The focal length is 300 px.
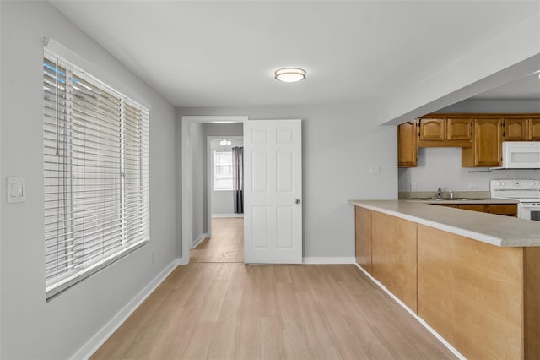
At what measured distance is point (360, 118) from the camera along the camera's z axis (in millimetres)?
4344

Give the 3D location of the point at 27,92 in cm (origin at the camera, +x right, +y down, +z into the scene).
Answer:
(-127, -46, 159)

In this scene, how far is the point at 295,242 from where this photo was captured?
14.0 feet

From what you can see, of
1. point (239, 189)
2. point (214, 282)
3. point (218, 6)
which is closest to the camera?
point (218, 6)

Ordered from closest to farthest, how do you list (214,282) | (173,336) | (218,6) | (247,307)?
(218,6), (173,336), (247,307), (214,282)

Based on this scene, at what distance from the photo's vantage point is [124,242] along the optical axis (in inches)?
112

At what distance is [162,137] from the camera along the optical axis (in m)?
3.78

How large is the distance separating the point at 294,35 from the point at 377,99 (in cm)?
224

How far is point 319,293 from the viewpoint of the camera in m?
3.22

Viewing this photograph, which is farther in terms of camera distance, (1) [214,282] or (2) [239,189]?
(2) [239,189]

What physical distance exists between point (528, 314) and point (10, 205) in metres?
2.68

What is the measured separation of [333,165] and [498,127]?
8.18 feet

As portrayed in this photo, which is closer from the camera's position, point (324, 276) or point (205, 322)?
point (205, 322)

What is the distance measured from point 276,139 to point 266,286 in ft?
6.39

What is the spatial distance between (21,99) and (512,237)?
2623mm

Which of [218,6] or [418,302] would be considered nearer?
[218,6]

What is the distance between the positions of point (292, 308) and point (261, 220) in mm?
1629

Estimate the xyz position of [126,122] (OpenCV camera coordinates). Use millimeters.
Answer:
(-1367, -553, 2908)

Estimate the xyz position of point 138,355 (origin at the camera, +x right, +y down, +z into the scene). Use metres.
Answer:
(-0.91, 1.21, 2.11)

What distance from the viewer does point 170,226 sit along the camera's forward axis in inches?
161

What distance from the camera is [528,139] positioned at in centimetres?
447

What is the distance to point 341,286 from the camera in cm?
342

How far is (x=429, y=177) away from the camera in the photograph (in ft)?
15.6
